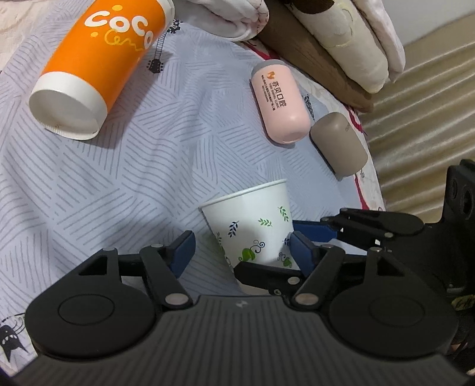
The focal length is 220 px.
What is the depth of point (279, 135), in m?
0.269
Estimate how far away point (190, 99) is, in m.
0.211
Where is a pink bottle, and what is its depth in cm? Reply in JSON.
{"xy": [284, 113], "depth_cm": 25.4}
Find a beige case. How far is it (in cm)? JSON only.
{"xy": [332, 134], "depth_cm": 34.2}
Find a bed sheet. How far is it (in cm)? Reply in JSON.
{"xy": [182, 139], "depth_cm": 18.8}
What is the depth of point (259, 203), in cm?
14.8
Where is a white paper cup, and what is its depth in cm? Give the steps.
Pixel: (249, 223)
Endpoints: (215, 236), (292, 224)
Size in pixels = sqrt((292 - 215)^2 + (236 - 224)^2) = 78 px
Physical size: about 5.7 cm
Distance from the camera = focal length * physical size / size in pixels = 220 * 5.7 / 78 = 16.1 cm
